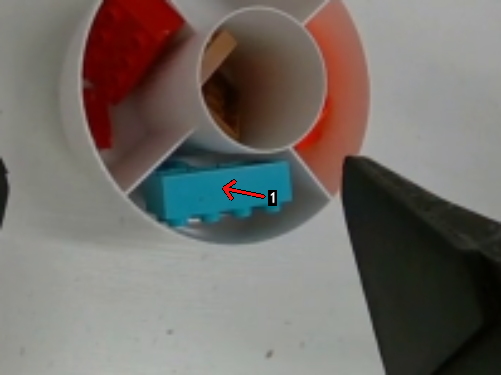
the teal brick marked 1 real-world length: 7.0 centimeters
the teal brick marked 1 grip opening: 2.6 centimeters
